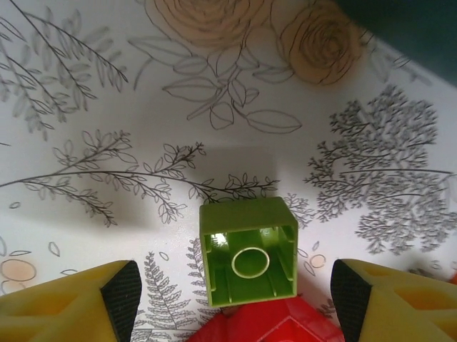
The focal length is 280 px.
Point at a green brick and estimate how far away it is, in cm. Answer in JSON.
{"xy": [240, 268], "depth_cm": 9.9}
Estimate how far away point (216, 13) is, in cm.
8.7
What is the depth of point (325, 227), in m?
0.119
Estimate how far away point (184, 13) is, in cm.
8.6
